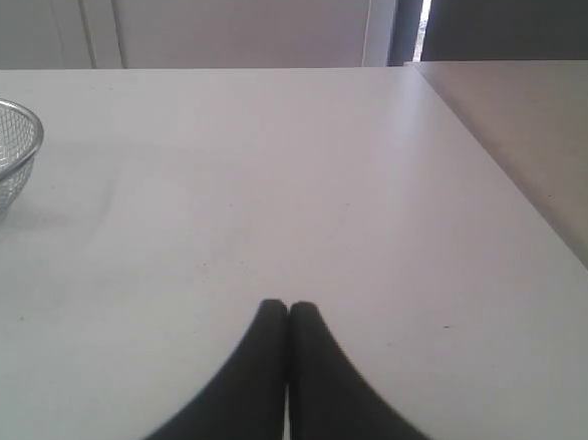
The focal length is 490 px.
Range to the spot at pixel (375,217) in mm? Answer: About 428 mm.
Find the depth of the spot at pixel (395,32). Measure in mm. Answer: About 993 mm.
The spot at pixel (312,391) nearer to the lens than the spot at pixel (177,285)? Reply YES or NO. Answer: YES.
Tell me the distance between the spot at pixel (395,32) and the spot at pixel (312,391). Measure in mm. Answer: About 1019 mm.
